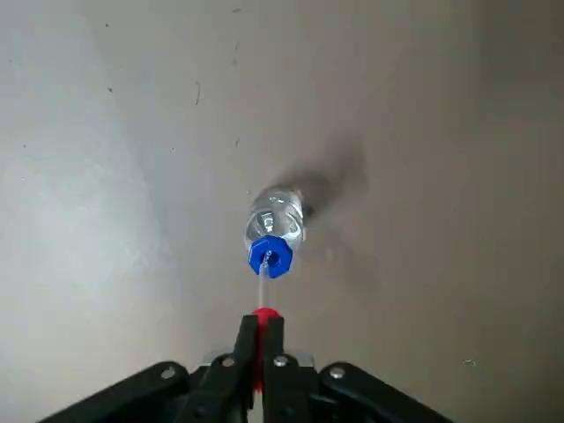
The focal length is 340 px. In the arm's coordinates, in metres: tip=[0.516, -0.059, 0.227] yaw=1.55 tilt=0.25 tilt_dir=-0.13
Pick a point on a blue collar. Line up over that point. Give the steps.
Blue collar: pixel (272, 257)
Where the gripper would land: (280, 198)
Gap right in the image ≈ -0.003 m
Gap up in the image ≈ -0.027 m
Image right, in the arm's axes = (cos(yaw), sin(yaw)) = (cos(1.55), sin(1.55)) = (0.021, 1.000)
Image up, in the arm's axes = (-sin(yaw), cos(yaw)) = (-1.000, 0.021)
Move = gap right × image right + gap up × image up = -0.003 × (0.021, 1.000) + (-0.027) × (-1.000, 0.021) = (0.027, -0.004) m
Goal = tip + move = (0.516, -0.059) + (0.027, -0.004) = (0.543, -0.063) m
Length of the move = √(0.027² + (-0.004)²) = 0.027 m
Lined up to begin with (within 0.02 m)? 0.027 ≥ 0.02, so no
